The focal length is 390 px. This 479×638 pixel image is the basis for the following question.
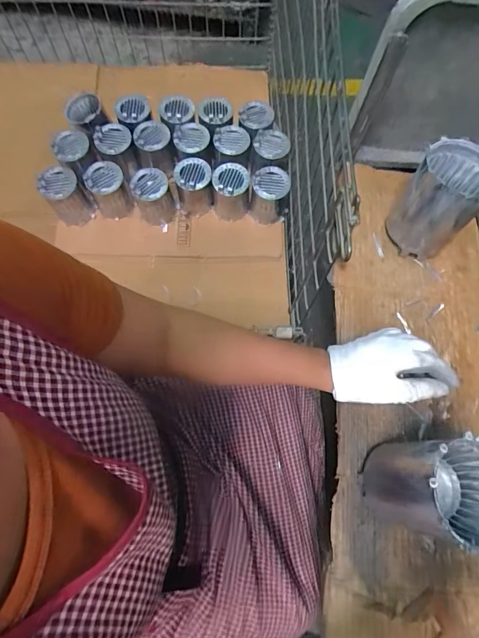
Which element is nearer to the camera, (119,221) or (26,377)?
(26,377)

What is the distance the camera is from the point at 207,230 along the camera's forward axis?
0.976m

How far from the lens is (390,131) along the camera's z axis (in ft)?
1.918

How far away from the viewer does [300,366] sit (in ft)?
1.492

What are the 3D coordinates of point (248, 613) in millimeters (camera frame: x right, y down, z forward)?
(13, 411, 540)

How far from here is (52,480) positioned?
0.251 m

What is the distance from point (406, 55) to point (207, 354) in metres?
0.417

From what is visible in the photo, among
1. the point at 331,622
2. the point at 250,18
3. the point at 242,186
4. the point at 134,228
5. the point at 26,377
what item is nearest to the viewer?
the point at 26,377

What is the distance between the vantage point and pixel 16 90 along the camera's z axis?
1.228m

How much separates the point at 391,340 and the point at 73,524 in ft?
1.145

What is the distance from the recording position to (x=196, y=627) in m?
0.500

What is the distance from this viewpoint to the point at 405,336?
44.1 cm

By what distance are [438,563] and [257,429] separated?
284mm

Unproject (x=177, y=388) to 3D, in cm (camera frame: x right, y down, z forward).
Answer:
(-9.0, 10.0, 55.7)

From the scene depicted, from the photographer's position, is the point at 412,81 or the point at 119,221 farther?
the point at 119,221

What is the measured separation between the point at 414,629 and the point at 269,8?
1506 mm

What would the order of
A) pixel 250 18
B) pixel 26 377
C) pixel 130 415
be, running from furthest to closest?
pixel 250 18, pixel 130 415, pixel 26 377

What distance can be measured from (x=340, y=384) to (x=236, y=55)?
61.76 inches

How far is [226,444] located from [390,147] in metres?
0.530

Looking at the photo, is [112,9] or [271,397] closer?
[271,397]

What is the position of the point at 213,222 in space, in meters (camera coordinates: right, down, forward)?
(-0.067, -0.245, 0.983)

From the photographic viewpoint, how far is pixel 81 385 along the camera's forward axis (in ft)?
0.945

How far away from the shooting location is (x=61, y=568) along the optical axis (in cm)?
23.7
